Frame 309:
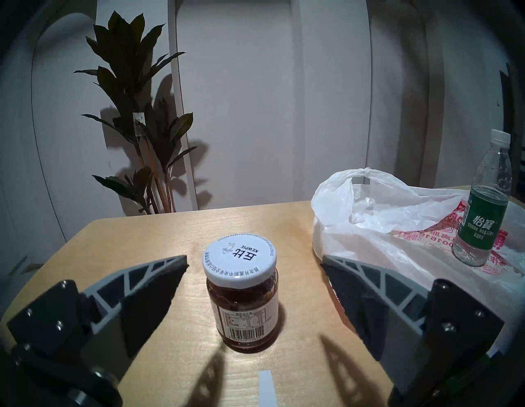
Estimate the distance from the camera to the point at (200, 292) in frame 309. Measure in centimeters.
22.8 cm.
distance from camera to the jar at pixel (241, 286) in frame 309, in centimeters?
12.8 cm.
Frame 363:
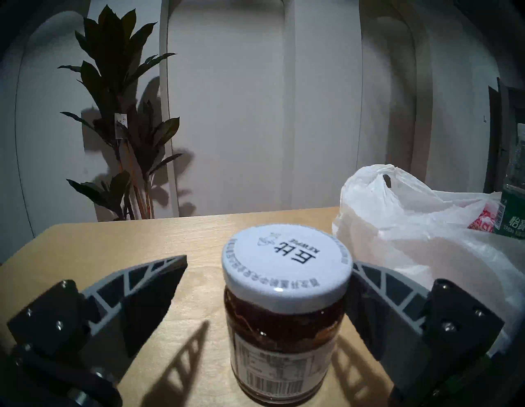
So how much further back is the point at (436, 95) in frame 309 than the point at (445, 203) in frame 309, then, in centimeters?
110.3 cm.
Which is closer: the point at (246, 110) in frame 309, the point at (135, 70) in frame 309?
The point at (135, 70) in frame 309.
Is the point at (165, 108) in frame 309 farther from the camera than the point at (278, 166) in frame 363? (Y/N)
N.
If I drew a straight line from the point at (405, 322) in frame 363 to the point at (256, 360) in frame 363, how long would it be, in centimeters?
5.8 cm.
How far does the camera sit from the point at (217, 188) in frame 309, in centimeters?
157.8 cm.
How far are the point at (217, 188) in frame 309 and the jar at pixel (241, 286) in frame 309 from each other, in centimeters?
149.3 cm.
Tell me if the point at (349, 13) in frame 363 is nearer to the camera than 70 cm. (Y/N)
N.
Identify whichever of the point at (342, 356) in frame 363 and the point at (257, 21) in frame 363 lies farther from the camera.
The point at (257, 21) in frame 363.
